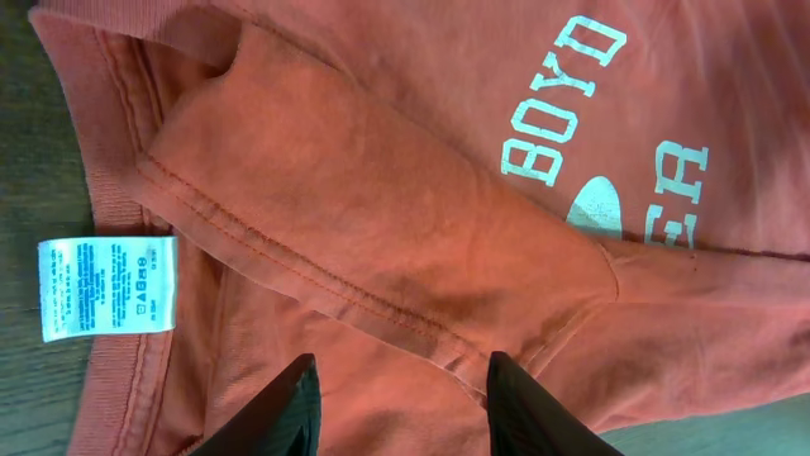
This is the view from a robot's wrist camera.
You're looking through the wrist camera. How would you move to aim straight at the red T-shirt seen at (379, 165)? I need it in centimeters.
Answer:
left 1.1 centimeters, up 2.2 centimeters
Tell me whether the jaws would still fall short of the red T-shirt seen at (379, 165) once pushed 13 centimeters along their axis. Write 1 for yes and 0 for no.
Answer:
0
